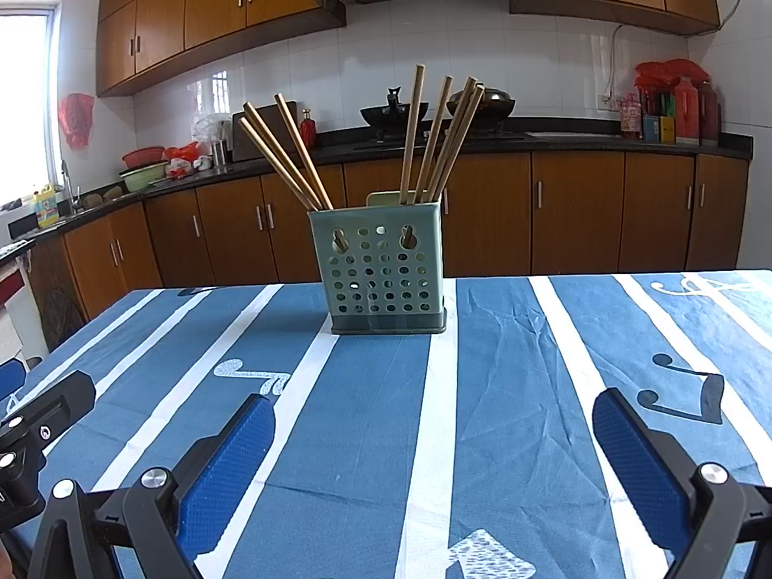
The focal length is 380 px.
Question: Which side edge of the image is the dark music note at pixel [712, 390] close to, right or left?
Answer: right

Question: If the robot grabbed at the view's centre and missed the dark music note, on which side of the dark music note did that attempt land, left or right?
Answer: left

